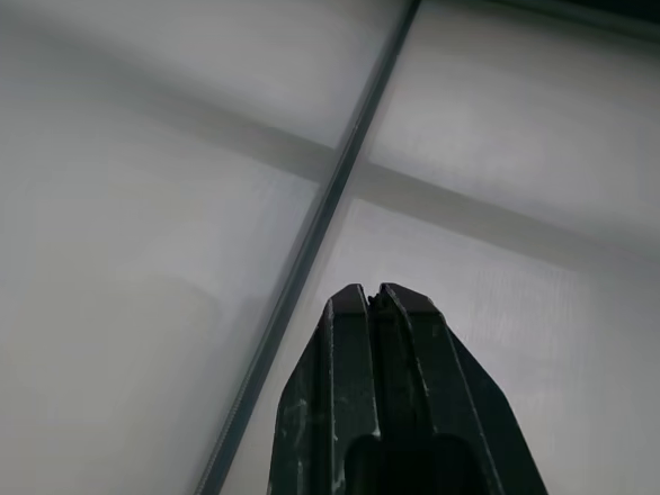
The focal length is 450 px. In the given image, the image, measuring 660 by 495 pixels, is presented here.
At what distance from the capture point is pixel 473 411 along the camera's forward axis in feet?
0.207

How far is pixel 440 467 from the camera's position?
0.060 meters

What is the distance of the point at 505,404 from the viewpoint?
0.065 m

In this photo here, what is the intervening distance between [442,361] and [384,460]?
17 mm

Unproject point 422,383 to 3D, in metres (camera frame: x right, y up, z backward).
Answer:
(0.014, -0.020, -0.065)

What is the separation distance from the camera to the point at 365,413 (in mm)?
62

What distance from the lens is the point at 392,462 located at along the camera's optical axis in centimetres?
6.0

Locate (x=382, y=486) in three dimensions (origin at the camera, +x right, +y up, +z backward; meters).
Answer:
(0.007, -0.033, -0.060)

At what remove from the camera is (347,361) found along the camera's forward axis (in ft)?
0.228

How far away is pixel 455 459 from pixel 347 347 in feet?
0.074

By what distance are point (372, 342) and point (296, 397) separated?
0.017 m

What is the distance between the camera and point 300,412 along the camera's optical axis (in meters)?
0.065

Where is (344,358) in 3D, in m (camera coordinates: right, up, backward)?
(0.002, -0.018, -0.070)

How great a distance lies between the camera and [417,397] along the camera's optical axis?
0.065m

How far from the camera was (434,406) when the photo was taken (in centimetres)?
6.2
